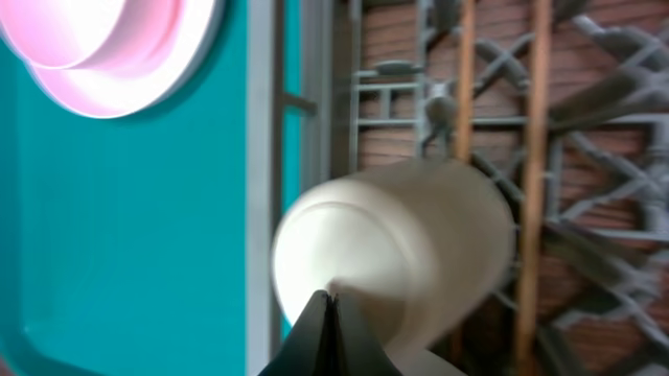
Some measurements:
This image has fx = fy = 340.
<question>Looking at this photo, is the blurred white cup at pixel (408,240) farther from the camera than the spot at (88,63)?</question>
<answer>nope</answer>
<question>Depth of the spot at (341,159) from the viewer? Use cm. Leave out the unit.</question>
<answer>16.6</answer>
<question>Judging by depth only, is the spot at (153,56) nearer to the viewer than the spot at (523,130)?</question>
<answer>nope</answer>
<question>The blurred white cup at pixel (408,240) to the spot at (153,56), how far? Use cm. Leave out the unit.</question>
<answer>22.8</answer>
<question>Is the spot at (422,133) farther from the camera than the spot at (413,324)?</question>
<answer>yep</answer>
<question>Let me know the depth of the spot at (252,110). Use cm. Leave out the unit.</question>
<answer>11.1</answer>
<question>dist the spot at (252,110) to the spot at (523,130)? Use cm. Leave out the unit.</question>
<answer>13.8</answer>
